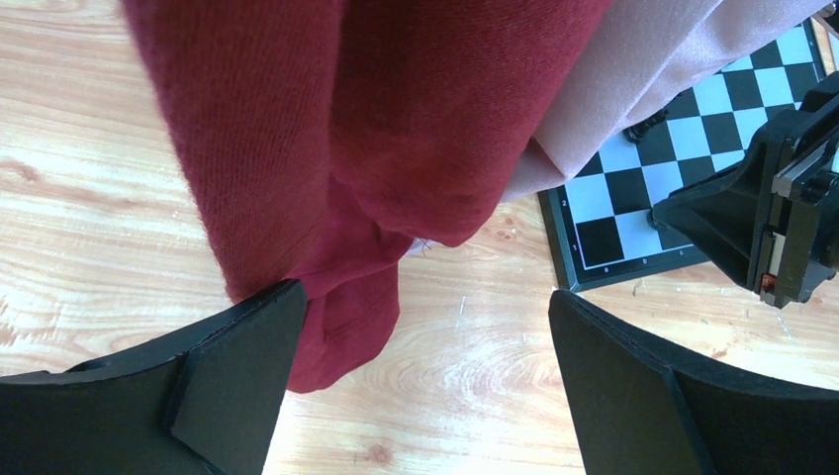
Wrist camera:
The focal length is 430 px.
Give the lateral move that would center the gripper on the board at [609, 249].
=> Right: 0.128 metres
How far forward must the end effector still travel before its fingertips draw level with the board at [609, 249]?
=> Roughly 0.109 metres
